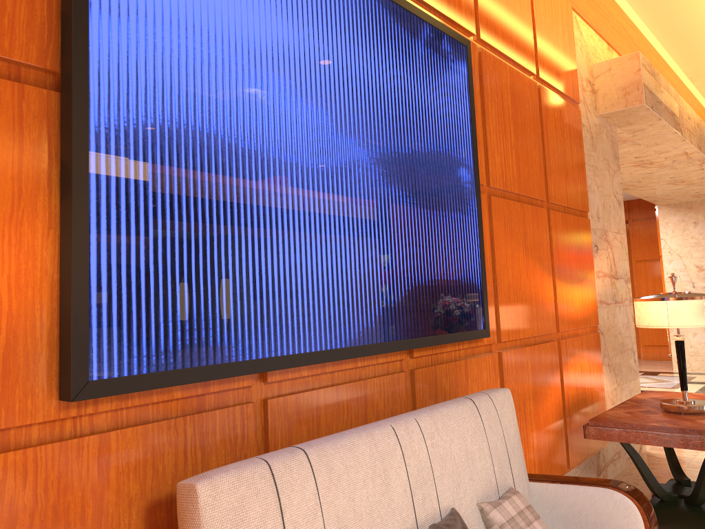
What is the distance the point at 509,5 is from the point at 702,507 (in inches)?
120

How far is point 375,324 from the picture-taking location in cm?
220

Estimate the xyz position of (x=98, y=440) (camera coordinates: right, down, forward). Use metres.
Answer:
(-0.59, 0.47, 1.42)

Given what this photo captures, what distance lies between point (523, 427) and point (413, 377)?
1.06 metres

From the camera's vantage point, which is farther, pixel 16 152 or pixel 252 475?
pixel 252 475

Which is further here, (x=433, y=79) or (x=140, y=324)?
(x=433, y=79)

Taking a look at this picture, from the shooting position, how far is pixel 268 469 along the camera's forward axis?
151cm

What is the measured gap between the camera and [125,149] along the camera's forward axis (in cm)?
149

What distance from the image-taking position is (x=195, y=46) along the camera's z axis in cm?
169

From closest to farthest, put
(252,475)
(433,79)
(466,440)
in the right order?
(252,475) < (466,440) < (433,79)

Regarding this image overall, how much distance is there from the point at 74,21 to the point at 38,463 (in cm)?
100

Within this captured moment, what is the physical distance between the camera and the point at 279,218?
1.88 m

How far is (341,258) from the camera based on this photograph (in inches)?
82.3

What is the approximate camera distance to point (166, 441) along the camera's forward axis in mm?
1560

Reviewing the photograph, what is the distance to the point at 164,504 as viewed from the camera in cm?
154

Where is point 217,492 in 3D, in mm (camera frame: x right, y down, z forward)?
(-306, 569, 1378)

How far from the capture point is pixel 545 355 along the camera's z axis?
11.5 feet

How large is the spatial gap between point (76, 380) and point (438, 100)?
6.38 feet

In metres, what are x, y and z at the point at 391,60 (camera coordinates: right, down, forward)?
(0.16, -0.72, 2.46)

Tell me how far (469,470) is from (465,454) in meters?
0.06

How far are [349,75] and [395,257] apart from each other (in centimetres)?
70

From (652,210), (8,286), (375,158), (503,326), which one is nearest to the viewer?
(8,286)

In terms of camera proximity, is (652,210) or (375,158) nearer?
(375,158)
